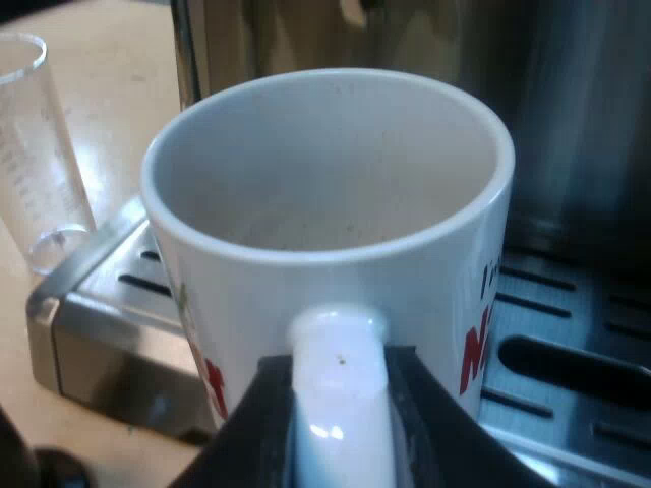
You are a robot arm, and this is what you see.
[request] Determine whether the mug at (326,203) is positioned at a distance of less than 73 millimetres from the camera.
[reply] No
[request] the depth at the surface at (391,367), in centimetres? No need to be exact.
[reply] 10
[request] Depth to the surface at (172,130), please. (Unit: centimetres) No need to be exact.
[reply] 15
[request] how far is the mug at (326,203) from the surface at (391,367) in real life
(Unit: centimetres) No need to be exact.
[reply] 9
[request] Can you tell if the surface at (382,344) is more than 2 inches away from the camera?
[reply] Yes
